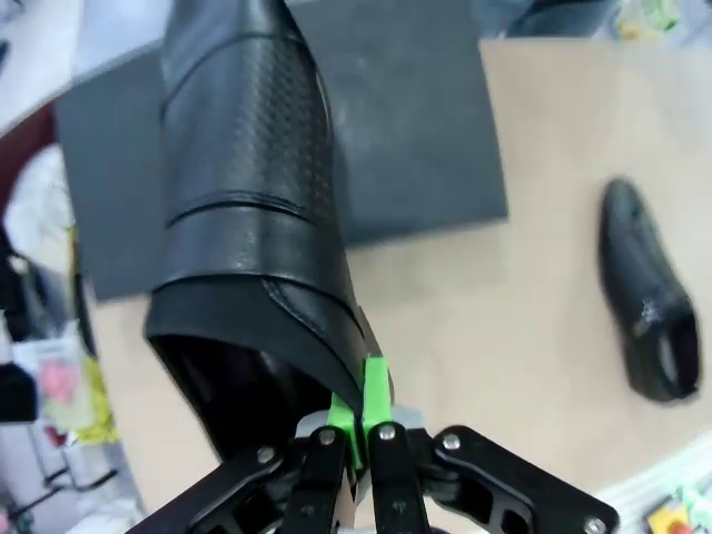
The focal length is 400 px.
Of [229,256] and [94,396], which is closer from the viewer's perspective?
[229,256]

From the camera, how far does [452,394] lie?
1.409 ft

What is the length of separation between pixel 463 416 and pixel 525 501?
0.378 metres

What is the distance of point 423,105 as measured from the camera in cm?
34.8

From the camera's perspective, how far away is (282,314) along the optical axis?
12.0 cm

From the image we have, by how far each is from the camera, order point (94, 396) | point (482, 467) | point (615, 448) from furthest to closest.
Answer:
point (94, 396), point (615, 448), point (482, 467)

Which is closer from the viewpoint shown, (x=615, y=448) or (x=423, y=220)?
(x=423, y=220)

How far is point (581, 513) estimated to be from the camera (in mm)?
67

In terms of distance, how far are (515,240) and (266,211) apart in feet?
1.195

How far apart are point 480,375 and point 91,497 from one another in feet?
6.025

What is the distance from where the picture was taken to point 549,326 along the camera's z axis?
1.401 ft

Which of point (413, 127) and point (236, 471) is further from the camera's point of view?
point (413, 127)

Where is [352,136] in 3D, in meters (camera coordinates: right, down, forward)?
(-0.005, -0.126, 0.355)

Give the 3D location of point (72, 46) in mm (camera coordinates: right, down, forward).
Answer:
(-1437, -1148, 1435)

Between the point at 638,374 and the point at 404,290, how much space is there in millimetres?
305

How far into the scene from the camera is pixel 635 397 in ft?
1.376

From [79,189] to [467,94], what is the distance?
0.409 metres

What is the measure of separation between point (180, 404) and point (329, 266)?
1.306 feet

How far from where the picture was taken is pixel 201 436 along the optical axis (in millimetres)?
437

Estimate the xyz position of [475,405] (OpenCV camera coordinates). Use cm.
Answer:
(13.3, 14.9, 42.8)

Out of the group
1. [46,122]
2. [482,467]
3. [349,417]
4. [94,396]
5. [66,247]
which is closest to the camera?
[482,467]

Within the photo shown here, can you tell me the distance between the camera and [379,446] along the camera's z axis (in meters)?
0.103

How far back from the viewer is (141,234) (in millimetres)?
368
